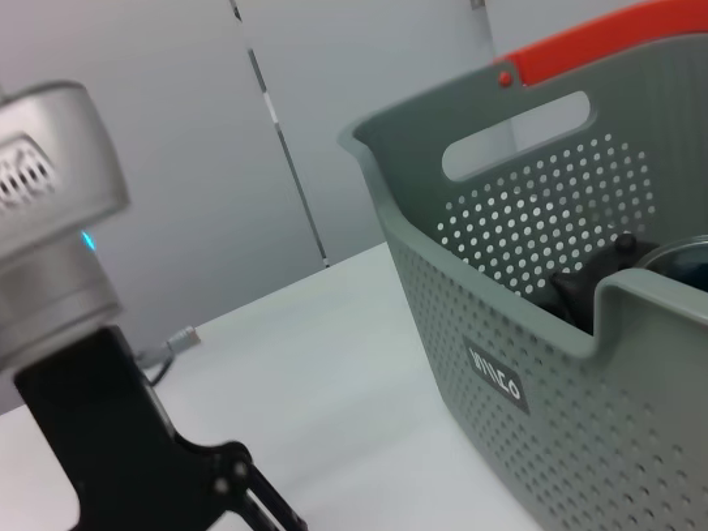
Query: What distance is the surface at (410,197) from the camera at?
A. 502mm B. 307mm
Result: A
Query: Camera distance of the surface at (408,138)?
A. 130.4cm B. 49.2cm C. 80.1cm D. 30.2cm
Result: B
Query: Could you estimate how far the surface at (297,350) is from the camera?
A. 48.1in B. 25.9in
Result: B
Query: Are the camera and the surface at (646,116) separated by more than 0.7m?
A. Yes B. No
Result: B
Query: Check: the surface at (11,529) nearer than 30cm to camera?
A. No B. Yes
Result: A
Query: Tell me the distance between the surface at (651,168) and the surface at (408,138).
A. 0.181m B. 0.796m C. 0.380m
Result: A
